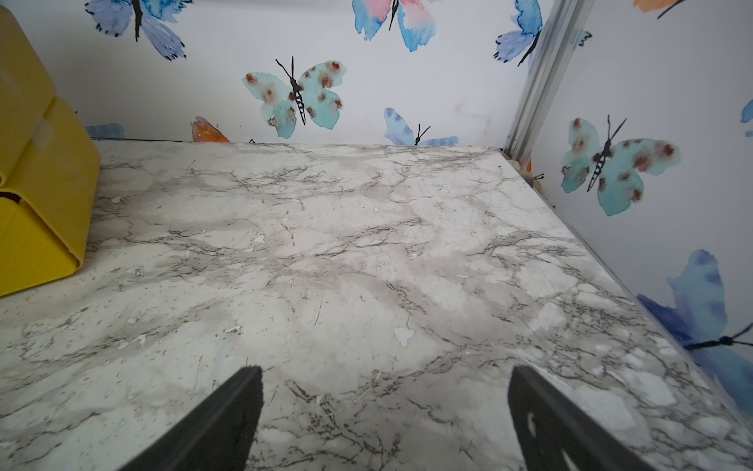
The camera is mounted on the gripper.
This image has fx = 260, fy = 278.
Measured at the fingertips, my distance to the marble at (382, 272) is 5.8 inches.
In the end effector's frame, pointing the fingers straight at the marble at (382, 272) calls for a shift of 0.1 inches right and 1.9 inches down.
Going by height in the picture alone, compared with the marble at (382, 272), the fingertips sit lower.
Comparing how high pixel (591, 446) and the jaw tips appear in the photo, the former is lower.
